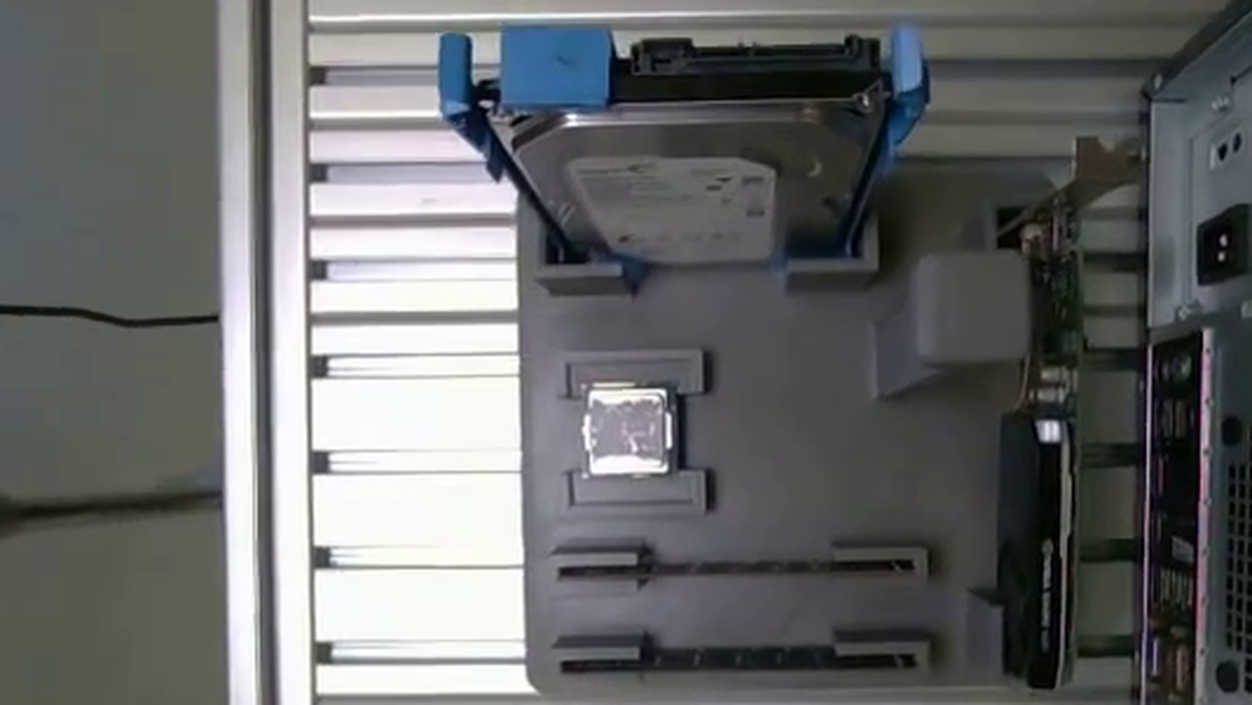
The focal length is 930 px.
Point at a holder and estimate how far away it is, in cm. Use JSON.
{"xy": [759, 441], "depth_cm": 37.0}
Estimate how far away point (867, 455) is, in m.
0.370
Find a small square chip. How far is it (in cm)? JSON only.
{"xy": [630, 429], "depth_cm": 35.9}
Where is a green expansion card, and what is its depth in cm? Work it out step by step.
Position in the image: (1044, 490)
Edge pixels: (1038, 687), (1043, 207)
Apparent span = √((1043 − 1038)² + (687 − 207)²) = 480 px
Real span ≈ 15.8 cm
Distance from the camera = focal length × real span / apparent span = 930 × 15.8 / 480 = 30.6 cm
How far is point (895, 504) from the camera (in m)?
0.370
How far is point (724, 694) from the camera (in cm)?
37.8
